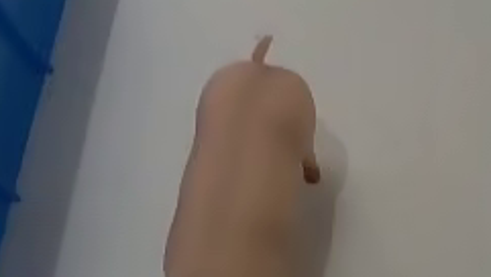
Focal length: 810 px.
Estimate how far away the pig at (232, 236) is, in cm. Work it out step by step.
Physical size ≈ 3.3 cm
Edge pixels: (173, 215), (296, 259)
Apparent size = √((296 − 173)² + (259 − 215)²) = 131 px
Depth = focal length × physical size ÷ apparent size = 810 × 3.3 ÷ 131 = 20.4 cm
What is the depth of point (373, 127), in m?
0.250
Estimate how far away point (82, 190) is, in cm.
25.3
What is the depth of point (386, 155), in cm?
24.5
